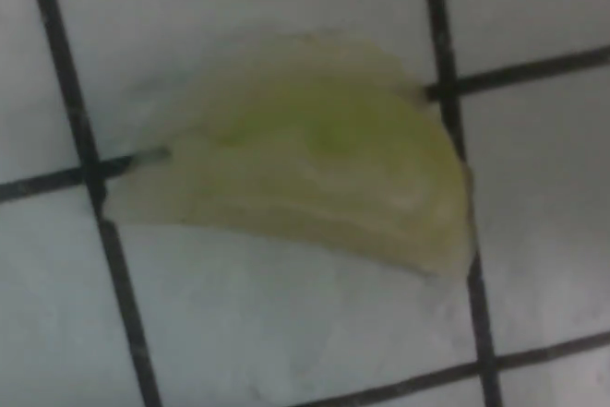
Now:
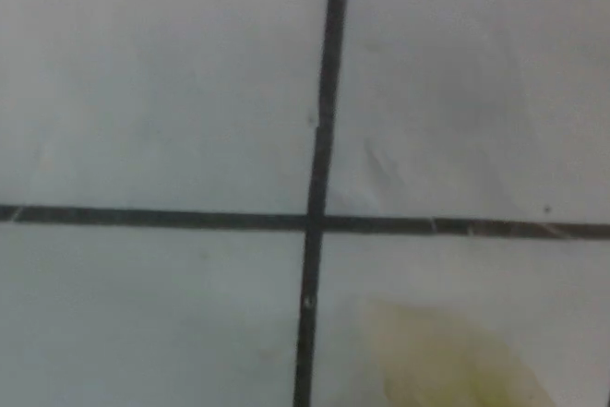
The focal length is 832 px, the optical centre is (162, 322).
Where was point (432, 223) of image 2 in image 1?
out of view
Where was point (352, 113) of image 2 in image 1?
out of view
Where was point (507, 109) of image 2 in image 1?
out of view
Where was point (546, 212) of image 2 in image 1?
out of view
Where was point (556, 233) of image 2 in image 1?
out of view
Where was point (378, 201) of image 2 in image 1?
out of view
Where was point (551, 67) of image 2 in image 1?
out of view
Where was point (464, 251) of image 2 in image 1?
out of view
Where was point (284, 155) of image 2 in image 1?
out of view
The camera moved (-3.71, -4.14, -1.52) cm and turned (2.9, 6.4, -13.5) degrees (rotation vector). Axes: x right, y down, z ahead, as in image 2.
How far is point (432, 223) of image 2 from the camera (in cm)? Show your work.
Match in image 1: out of view, so can't triangulate
Depth: about 11.7 cm
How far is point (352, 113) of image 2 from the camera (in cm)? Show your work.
Match in image 1: out of view, so can't triangulate
Depth: about 11.2 cm
